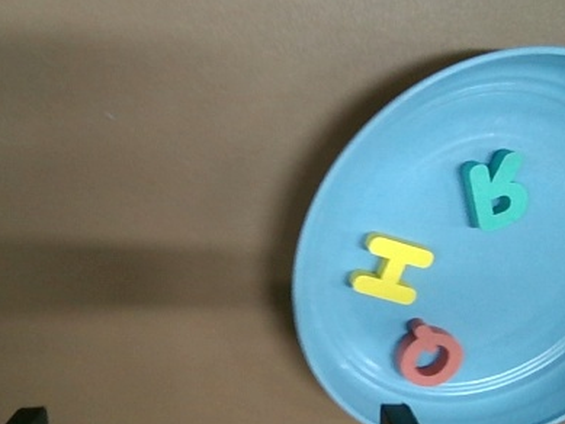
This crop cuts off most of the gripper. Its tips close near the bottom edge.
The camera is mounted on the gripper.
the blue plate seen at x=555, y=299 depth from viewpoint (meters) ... 0.29
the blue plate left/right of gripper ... right
